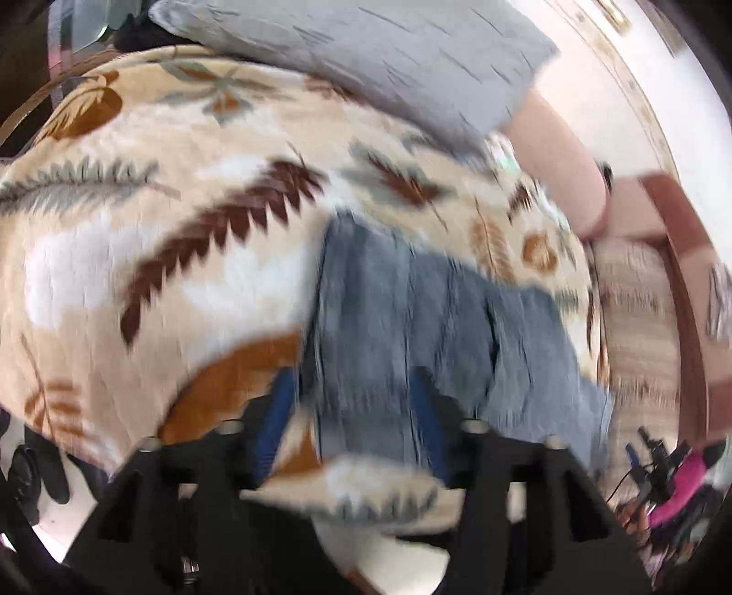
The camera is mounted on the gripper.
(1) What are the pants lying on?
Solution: A leaf-patterned blanket
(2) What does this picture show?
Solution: A pair of grey-blue pants lies on a leaf-patterned blanket, with a grey pillow behind it and dark gripper jaws in front.
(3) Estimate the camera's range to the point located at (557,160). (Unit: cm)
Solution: 51.7
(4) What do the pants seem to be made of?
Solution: Denim or a similar fabric
